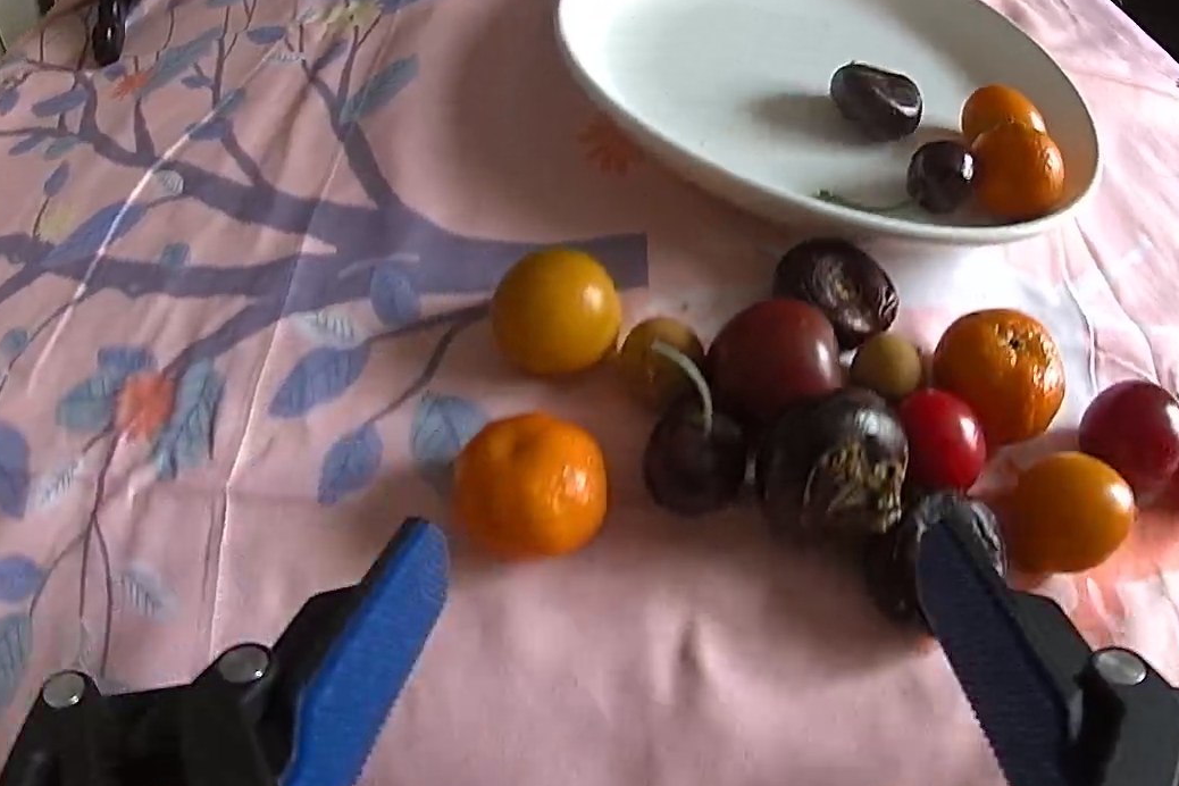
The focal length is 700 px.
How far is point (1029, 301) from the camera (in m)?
0.252
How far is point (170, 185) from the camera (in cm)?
23.5
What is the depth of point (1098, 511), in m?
0.165
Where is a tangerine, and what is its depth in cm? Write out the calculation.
Position in the image: (529, 485)
Edges: (451, 486), (609, 486)
Apparent size = 609 - 451 = 158 px
Real size ≈ 3.8 cm
Distance = focal length · real size / apparent size = 700 · 3.8 / 158 = 16.8 cm
